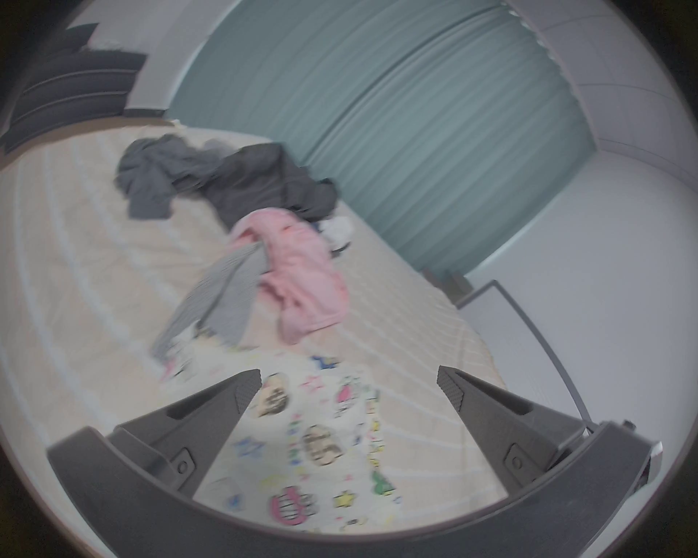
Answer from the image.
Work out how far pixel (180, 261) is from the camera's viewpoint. Maybe 22.1 cm.
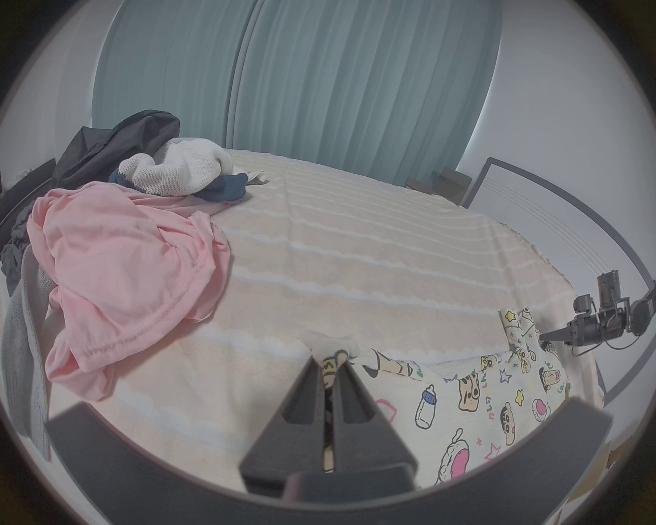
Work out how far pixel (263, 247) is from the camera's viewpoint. Maybe 23.5 cm.
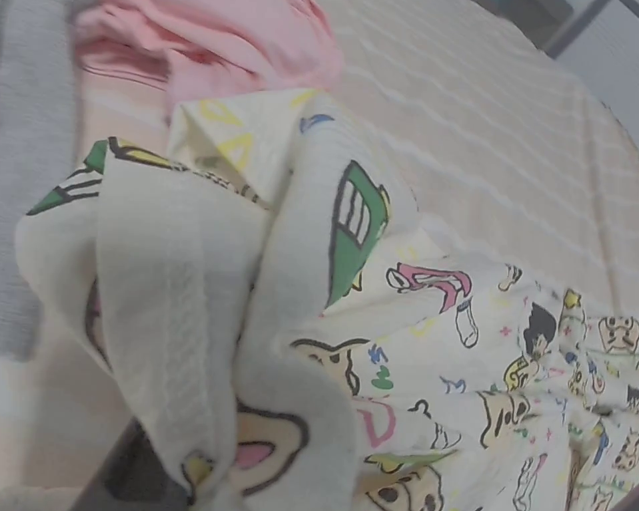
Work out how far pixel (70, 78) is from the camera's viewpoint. Maybe 11.1 cm.
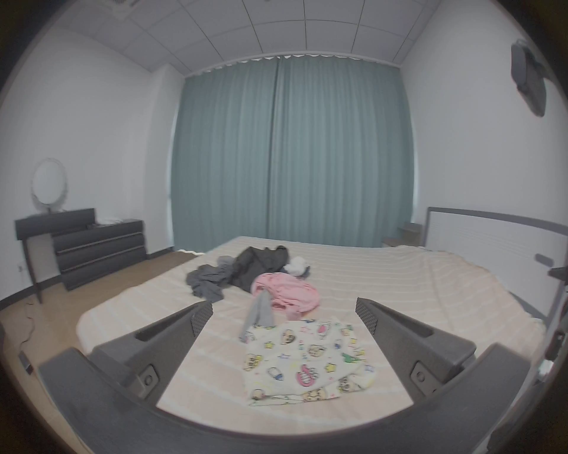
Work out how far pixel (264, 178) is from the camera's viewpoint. Maybe 171.7 cm.
